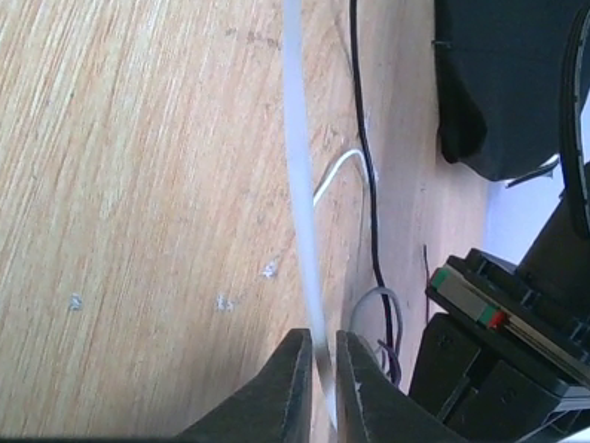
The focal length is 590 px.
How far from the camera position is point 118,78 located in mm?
119

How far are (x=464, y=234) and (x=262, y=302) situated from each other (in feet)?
1.396

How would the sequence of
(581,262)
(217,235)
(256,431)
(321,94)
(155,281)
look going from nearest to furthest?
(256,431)
(155,281)
(217,235)
(581,262)
(321,94)

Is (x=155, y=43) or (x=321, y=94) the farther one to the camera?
(x=321, y=94)

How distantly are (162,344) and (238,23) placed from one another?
0.087m

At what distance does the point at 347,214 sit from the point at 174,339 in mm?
125

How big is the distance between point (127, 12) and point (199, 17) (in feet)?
0.089

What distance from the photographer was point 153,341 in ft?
0.421

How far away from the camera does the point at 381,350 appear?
11.75 inches

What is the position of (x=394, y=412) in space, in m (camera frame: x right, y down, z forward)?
(0.015, 0.030, 0.088)

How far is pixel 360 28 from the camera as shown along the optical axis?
0.848 ft

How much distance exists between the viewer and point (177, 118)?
137mm

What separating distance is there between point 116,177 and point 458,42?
35.4 centimetres

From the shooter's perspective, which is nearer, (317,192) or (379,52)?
(317,192)

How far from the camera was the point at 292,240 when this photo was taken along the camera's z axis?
19.5cm

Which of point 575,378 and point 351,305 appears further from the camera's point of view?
point 351,305

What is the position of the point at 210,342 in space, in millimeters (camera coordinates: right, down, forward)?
(-22, 31, 149)

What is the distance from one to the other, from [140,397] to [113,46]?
0.071 metres

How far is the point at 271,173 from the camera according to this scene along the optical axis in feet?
0.591

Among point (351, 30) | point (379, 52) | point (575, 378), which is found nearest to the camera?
point (575, 378)

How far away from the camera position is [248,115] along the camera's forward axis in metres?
0.167

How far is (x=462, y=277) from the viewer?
205mm

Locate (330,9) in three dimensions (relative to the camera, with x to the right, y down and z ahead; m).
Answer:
(0.014, -0.079, 0.226)
